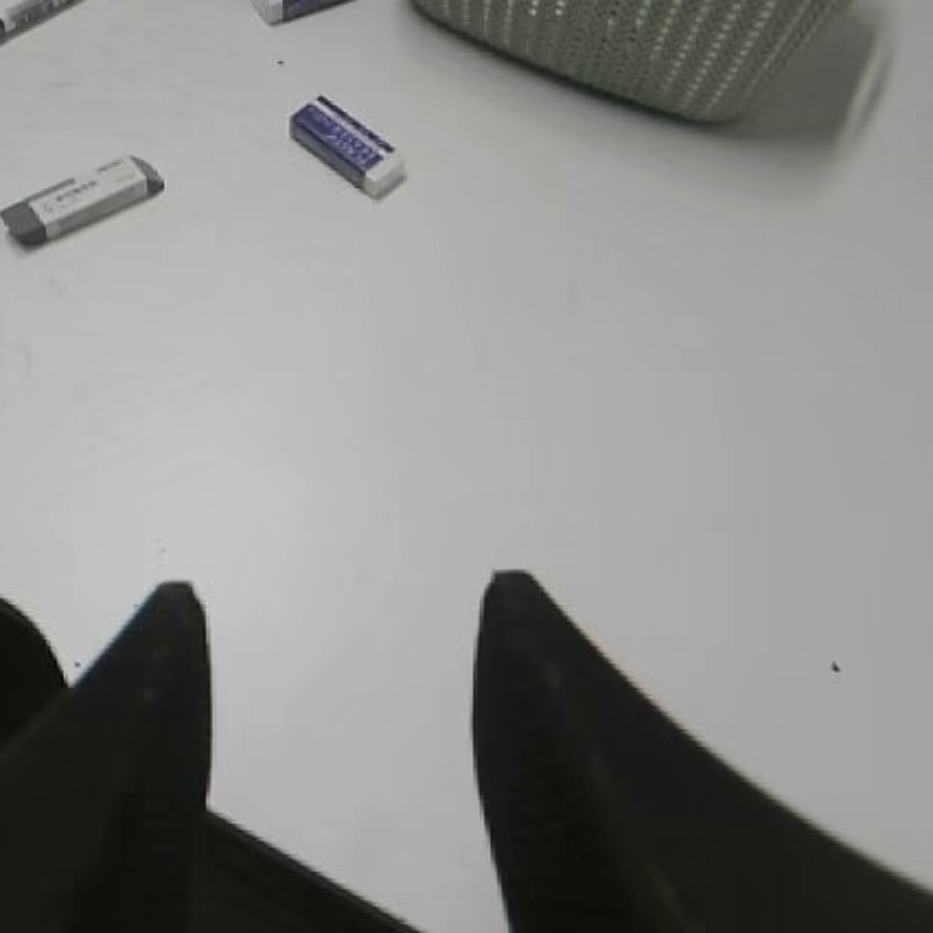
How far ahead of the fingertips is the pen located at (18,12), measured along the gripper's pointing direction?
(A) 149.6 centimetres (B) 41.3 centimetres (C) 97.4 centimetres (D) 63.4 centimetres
(B) 41.3 centimetres
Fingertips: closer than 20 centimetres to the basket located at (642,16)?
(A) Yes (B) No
(B) No
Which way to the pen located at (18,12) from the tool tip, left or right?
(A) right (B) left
(B) left
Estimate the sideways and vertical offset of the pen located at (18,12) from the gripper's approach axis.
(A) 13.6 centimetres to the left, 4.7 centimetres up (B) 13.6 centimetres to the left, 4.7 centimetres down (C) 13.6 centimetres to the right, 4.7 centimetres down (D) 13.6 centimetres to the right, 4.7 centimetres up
(A) 13.6 centimetres to the left, 4.7 centimetres up
